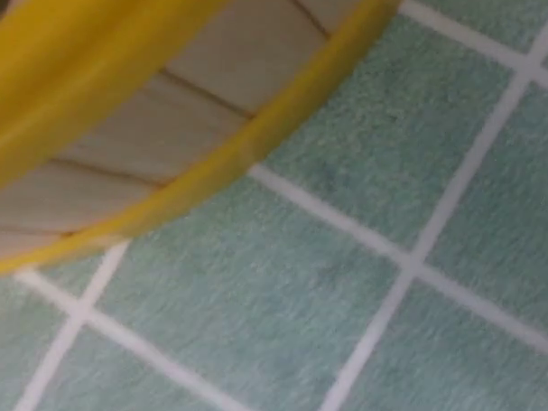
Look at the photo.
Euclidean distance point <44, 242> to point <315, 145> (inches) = 1.9
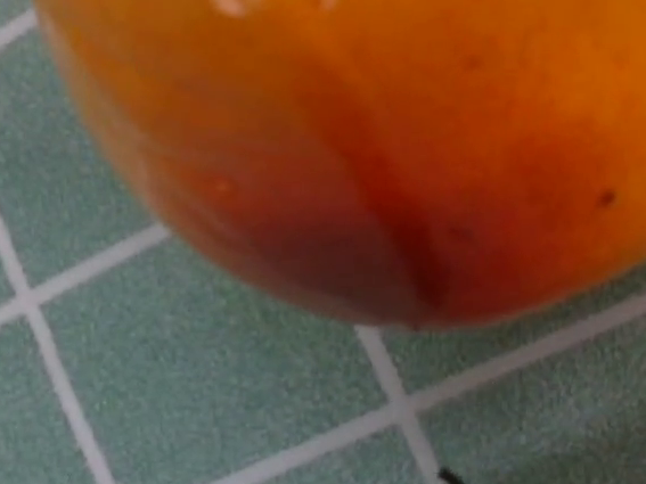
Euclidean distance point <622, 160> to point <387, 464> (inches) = 2.9
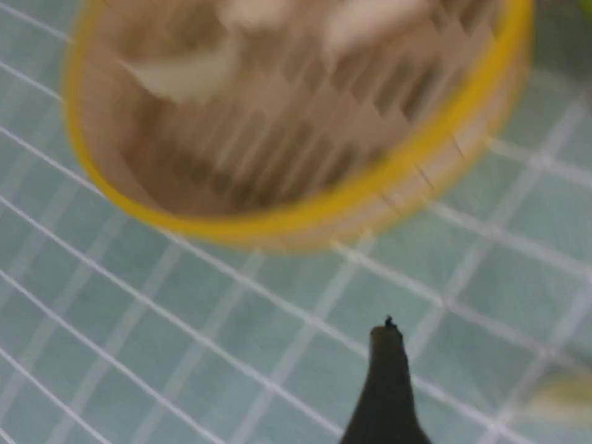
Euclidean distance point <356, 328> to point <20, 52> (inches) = 13.0
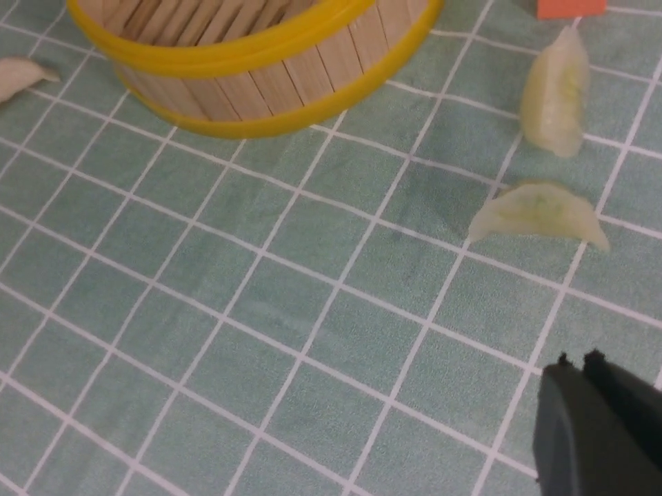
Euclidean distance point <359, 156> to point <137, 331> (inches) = 6.0
